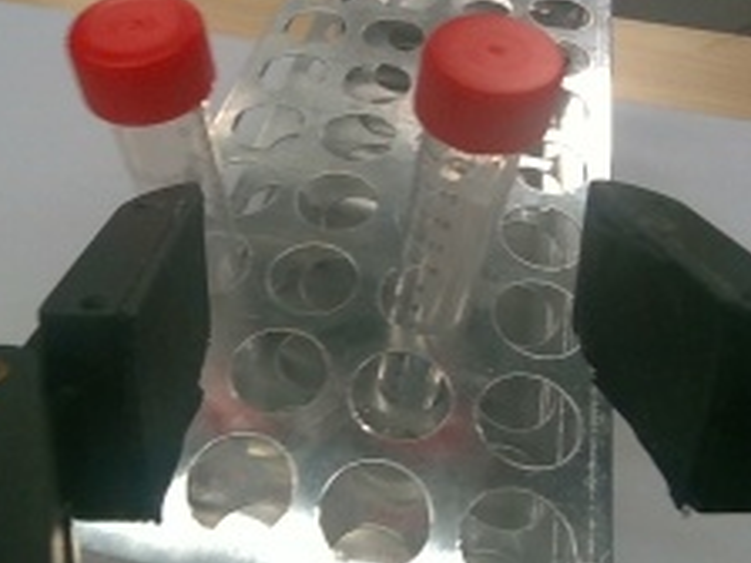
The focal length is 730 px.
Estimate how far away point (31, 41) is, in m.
0.34
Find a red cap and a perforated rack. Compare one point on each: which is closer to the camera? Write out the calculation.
Red cap: pixel (142, 58), depth ≈ 10.4 cm
Perforated rack: pixel (387, 501), depth ≈ 12.4 cm
Compare the depths: 10.4 < 12.4
Answer: red cap
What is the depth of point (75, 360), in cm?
7.4
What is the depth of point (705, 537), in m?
0.19
